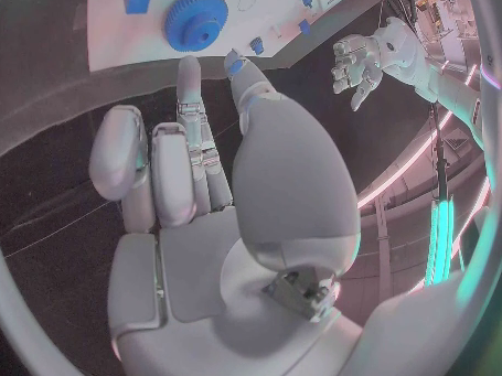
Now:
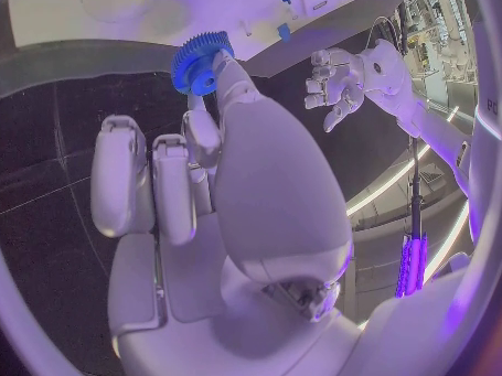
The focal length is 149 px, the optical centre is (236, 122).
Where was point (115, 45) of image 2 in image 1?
[176, 63]
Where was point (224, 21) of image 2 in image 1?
[259, 29]
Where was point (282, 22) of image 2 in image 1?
[303, 19]
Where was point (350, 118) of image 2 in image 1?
[372, 95]
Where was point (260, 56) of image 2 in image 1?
[284, 51]
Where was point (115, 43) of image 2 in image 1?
[177, 61]
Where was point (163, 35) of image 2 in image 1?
[215, 49]
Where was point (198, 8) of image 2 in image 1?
[243, 24]
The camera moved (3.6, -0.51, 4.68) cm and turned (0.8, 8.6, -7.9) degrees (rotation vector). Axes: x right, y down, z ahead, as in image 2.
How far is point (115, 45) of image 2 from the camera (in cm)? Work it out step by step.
Match in image 1: (176, 63)
Lens distortion: too large to triangulate
Depth ≈ 12.0 cm
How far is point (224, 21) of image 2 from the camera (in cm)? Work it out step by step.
Match in image 1: (259, 29)
Lens distortion: too large to triangulate
Depth ≈ 17.7 cm
